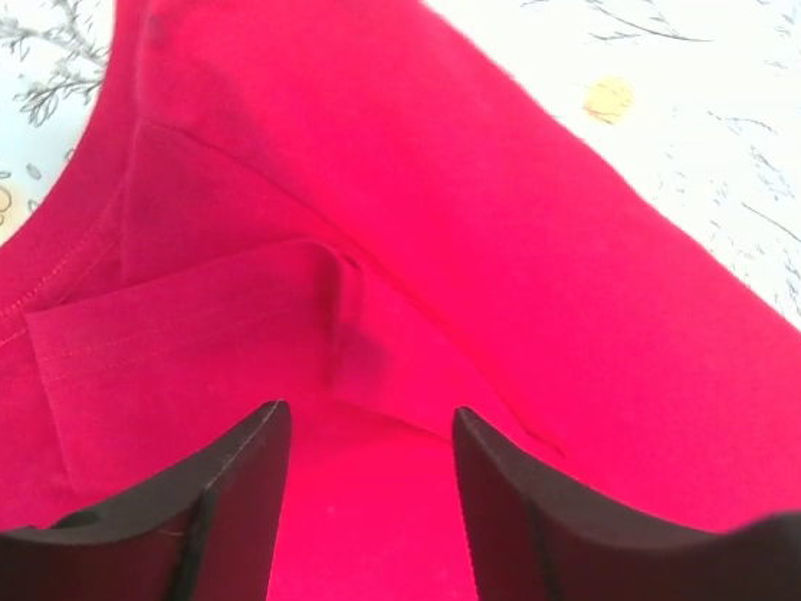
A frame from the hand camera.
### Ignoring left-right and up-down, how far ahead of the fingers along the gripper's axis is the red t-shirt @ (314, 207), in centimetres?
7.8 cm

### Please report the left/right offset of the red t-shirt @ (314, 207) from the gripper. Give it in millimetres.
19 mm to the left

